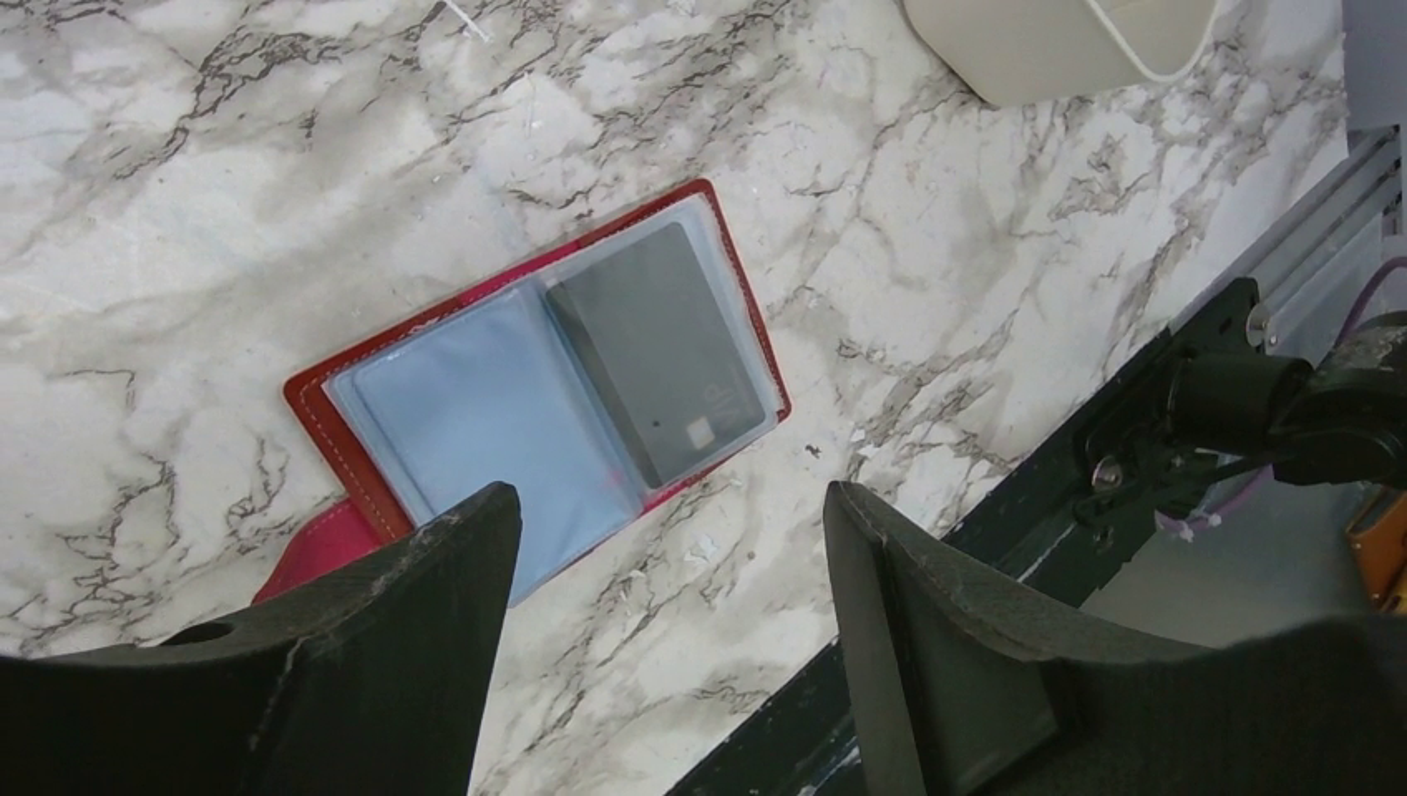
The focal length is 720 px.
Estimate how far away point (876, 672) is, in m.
0.11
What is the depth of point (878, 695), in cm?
10.7
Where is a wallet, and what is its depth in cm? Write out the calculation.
Location: (578, 382)
Endpoints: (491, 278), (618, 529)
Size in the image = sqrt((618 - 491)^2 + (529 - 278)^2) = 281 px
True size ≈ 9.9 cm
Depth = focal length * true size / size in the image = 720 * 9.9 / 281 = 25.4 cm
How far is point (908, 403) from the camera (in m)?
0.34
